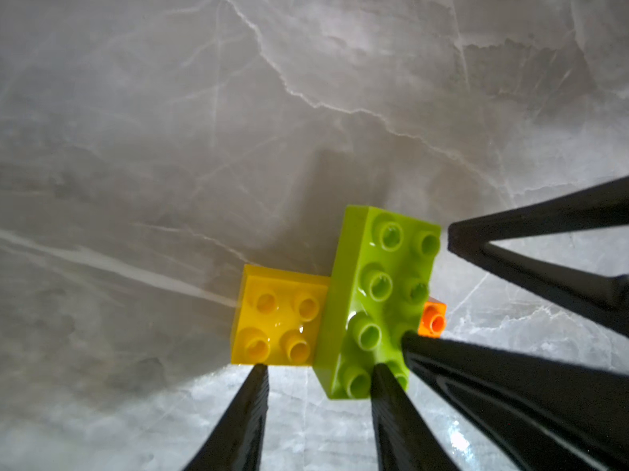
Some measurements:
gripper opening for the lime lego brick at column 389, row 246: 3.5 centimetres
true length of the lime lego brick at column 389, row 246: 6.1 centimetres
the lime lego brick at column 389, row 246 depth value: 9.0 centimetres
